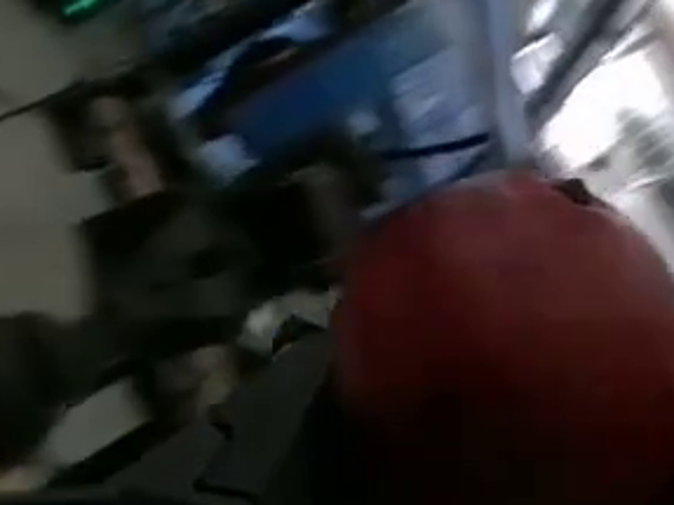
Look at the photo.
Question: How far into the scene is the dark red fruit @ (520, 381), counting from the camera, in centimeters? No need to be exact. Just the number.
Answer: 8

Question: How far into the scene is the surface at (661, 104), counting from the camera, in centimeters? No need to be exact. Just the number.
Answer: 359

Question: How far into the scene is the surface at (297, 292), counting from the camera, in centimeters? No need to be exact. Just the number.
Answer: 38

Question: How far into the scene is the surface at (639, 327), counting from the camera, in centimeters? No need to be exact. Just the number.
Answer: 8

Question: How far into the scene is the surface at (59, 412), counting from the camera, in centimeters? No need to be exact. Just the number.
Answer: 55

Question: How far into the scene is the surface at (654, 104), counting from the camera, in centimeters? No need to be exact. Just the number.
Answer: 365

